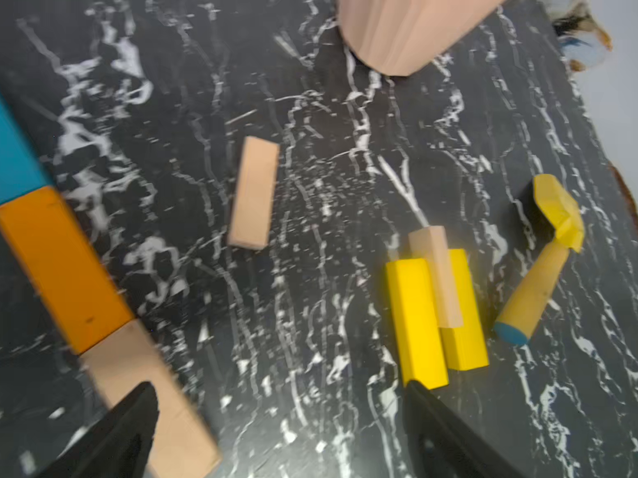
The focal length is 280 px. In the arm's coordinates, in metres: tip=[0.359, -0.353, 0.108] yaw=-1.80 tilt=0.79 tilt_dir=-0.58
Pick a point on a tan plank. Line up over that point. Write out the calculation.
Tan plank: at (176, 419)
Spot straight below the gripper: (234, 359)
Offset right in the image: about -0.033 m
Offset up in the image: about -0.025 m
Image right, in the arm's axes = (cos(yaw), sin(yaw)) = (cos(-1.80), sin(-1.80)) = (-0.227, -0.974)
Image up, in the arm's axes = (-sin(yaw), cos(yaw)) = (0.974, -0.227)
Move = offset right * image right + offset up * image up = -0.033 * (-0.227, -0.974) + (-0.025) * (0.974, -0.227) = (-0.017, 0.038) m
Target = tip + move = (0.359, -0.353) + (-0.017, 0.038) = (0.342, -0.315) m
Length of the move = sqrt((-0.017)^2 + 0.038^2) = 0.042 m
Lined up already (within 0.02 m)? 0.042 >= 0.02, so no
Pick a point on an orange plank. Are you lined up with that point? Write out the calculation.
Orange plank: at (62, 264)
Spot straight below the gripper: (234, 359)
Offset right in the image: about -0.099 m
Offset up in the image: about 0.052 m
Image right, in the arm's axes = (cos(yaw), sin(yaw)) = (cos(-1.80), sin(-1.80)) = (-0.227, -0.974)
Image up, in the arm's axes = (-sin(yaw), cos(yaw)) = (0.974, -0.227)
Move = offset right * image right + offset up * image up = -0.099 * (-0.227, -0.974) + 0.052 * (0.974, -0.227) = (0.073, 0.085) m
Target = tip + move = (0.359, -0.353) + (0.073, 0.085) = (0.432, -0.268) m
Length of the move = sqrt(0.073^2 + 0.085^2) = 0.112 m
Lined up (within 0.02 m)? 0.112 >= 0.02, so no
